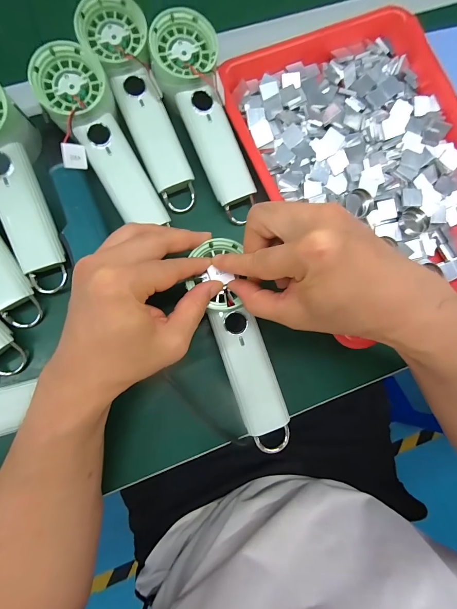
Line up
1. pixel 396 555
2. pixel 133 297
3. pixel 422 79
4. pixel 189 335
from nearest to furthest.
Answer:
pixel 133 297 < pixel 189 335 < pixel 396 555 < pixel 422 79

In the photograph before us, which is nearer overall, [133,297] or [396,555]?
[133,297]

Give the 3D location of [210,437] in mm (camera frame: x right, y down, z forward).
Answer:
(-18, 134, 289)

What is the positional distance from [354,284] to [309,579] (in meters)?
0.265

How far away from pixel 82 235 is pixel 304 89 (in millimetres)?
288

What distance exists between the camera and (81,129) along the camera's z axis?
269 mm

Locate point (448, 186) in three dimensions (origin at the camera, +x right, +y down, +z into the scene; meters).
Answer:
(0.248, -0.133, 0.326)

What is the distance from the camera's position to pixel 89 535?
23.5cm

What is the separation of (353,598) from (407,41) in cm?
55.9

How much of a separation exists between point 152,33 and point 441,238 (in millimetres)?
357

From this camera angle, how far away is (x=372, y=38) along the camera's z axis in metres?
0.337

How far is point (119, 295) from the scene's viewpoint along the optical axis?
170mm

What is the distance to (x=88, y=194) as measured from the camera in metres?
0.282

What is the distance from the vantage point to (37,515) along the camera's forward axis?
201 millimetres

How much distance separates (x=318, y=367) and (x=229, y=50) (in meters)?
0.577

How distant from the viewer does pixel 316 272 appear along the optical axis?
0.168 metres

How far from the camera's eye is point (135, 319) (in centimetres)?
17.9

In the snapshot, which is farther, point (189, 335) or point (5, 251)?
point (5, 251)

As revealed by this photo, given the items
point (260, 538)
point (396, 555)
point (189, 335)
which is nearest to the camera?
point (189, 335)

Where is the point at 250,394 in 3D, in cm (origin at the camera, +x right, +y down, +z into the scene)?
(2.0, 7.9, 25.5)

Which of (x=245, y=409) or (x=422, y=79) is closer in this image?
(x=245, y=409)

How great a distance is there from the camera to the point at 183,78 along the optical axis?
274mm

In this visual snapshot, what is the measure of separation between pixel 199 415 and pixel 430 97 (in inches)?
17.13
